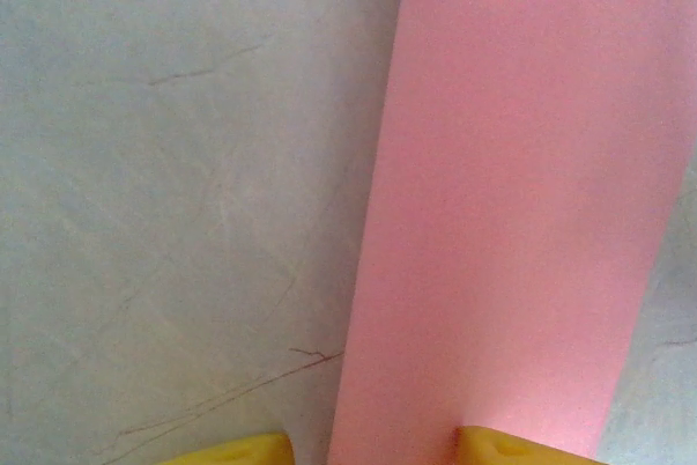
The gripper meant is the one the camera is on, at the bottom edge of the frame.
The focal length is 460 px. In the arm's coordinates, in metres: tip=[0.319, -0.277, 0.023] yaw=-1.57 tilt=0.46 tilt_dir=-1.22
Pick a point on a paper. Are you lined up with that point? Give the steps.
Paper: at (520, 231)
Spot straight below the gripper: (367, 450)
Offset right in the image: about 0.032 m
Offset up in the image: about 0.044 m
Image right, in the arm's axes = (cos(yaw), sin(yaw)) = (cos(-1.57), sin(-1.57)) = (0.001, -1.000)
Image up, in the arm's axes = (-sin(yaw), cos(yaw)) = (1.000, 0.001)
Move = offset right * image right + offset up * image up = 0.032 * (0.001, -1.000) + 0.044 * (1.000, 0.001) = (0.044, -0.032) m
Target = tip + move = (0.319, -0.277) + (0.044, -0.032) = (0.363, -0.309) m
Length of the move = sqrt(0.044^2 + (-0.032)^2) = 0.054 m
Lined up (within 0.02 m)? 0.054 >= 0.02, so no
